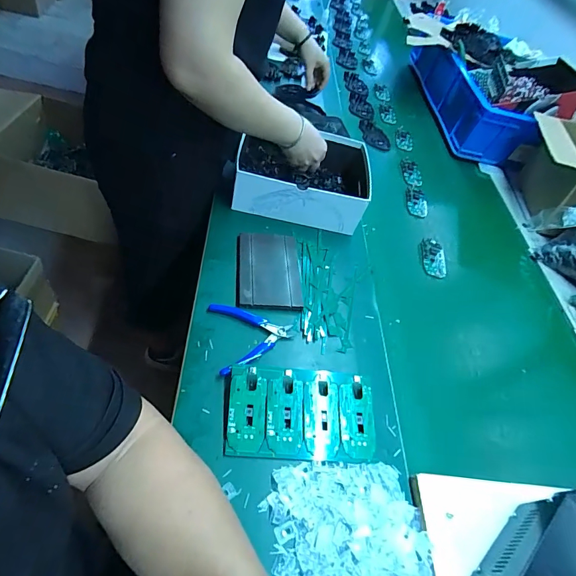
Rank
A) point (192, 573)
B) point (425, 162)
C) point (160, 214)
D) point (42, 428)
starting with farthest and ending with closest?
point (425, 162)
point (160, 214)
point (192, 573)
point (42, 428)

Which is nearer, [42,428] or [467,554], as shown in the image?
[42,428]

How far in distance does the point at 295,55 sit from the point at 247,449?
102.3cm

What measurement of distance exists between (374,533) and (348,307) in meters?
0.304

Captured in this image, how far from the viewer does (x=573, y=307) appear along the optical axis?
771mm

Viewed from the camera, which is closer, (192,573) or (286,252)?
(192,573)

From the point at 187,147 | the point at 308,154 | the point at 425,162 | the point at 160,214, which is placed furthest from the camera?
the point at 425,162

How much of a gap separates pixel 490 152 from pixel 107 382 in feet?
3.560

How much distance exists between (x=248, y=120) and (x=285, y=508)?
1.600ft

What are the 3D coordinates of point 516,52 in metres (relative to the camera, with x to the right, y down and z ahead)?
(0.739, -0.770, 1.248)

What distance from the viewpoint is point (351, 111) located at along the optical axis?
1.063 metres

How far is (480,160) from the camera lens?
104.4 centimetres

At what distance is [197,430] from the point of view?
0.457 meters

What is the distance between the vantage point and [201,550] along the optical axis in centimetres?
32.1

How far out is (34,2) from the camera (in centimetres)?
189.6

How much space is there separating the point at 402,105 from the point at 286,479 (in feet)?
3.921

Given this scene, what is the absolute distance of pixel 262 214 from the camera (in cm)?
67.7

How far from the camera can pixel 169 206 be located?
0.714 meters

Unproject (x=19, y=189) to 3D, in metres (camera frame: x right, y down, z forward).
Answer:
(-0.739, -0.272, 0.975)

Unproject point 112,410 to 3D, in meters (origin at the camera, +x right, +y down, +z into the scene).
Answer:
(-0.162, 0.112, 0.339)

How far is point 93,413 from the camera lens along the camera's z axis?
1.035ft

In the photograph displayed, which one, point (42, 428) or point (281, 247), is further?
point (281, 247)
